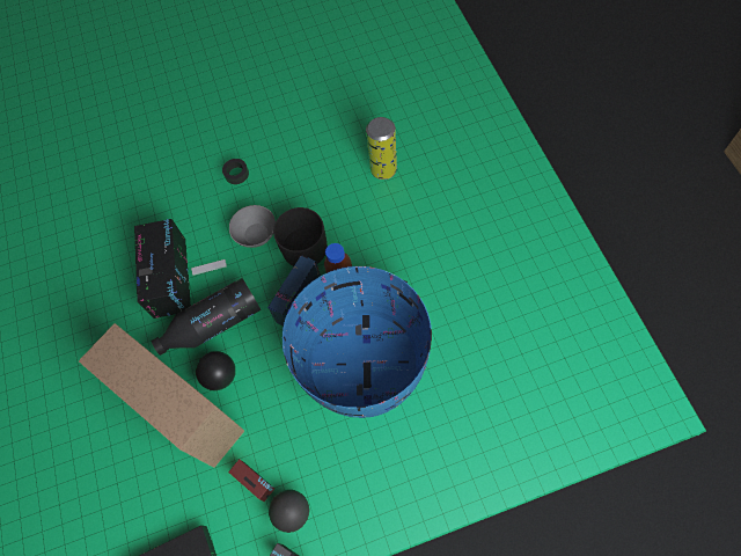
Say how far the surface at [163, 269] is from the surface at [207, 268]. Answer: 0.098 meters
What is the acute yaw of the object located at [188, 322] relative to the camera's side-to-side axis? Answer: 31 degrees
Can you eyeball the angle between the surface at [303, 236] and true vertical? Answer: 90 degrees
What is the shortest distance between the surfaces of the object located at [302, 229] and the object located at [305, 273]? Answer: 0.007 meters
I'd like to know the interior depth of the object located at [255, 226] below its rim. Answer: 0.034 meters
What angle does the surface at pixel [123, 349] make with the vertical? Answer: 90 degrees
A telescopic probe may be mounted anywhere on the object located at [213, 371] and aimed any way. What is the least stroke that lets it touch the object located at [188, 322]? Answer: 0.027 meters
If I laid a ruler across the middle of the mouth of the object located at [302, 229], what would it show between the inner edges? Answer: 0.087 meters
